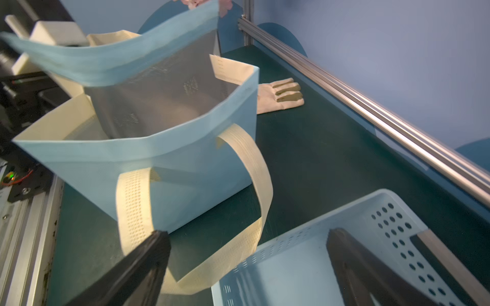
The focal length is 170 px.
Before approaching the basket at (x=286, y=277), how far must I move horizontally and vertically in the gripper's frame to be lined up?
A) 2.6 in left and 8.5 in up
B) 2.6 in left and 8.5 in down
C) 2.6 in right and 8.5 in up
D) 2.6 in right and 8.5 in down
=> D
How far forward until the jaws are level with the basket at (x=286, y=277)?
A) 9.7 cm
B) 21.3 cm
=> A
